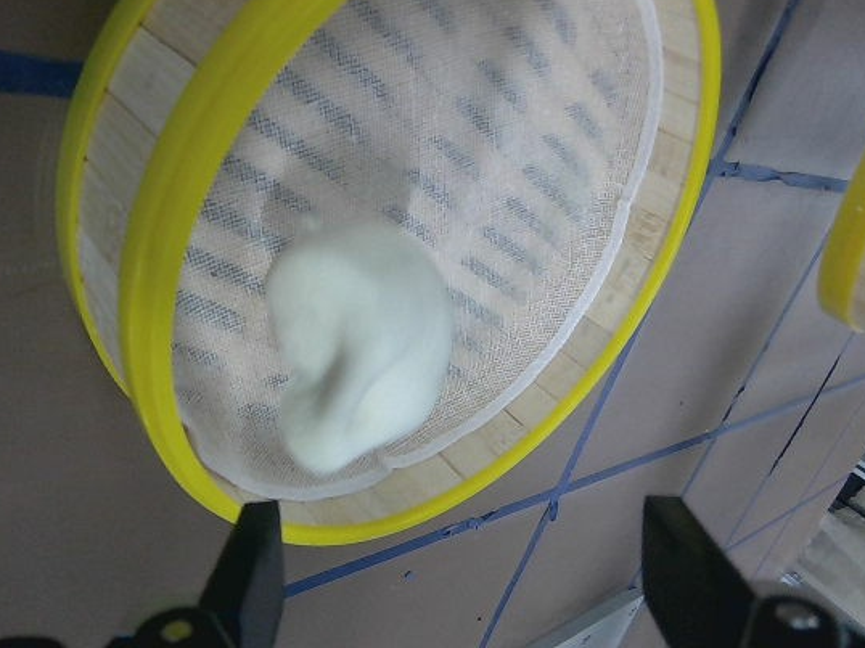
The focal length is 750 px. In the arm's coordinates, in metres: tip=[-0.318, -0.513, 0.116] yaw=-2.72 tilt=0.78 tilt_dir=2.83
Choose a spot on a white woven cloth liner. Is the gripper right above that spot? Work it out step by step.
White woven cloth liner: pixel (473, 105)
Where the gripper would land: (253, 313)
Offset right in the image: about 0.086 m
Offset up in the image: about 0.043 m
Image right, in the arm's axes = (cos(yaw), sin(yaw)) = (cos(-2.72), sin(-2.72)) = (-0.912, -0.409)
Image up, in the arm's axes = (-sin(yaw), cos(yaw)) = (0.409, -0.912)
Move = offset right * image right + offset up * image up = 0.086 * (-0.912, -0.409) + 0.043 * (0.409, -0.912) = (-0.061, -0.074) m
Target = tip + move = (-0.318, -0.513) + (-0.061, -0.074) = (-0.379, -0.587) m
Distance to move = sqrt((-0.061)^2 + (-0.074)^2) = 0.096 m
Lined up (within 0.02 m)? 0.096 >= 0.02, so no
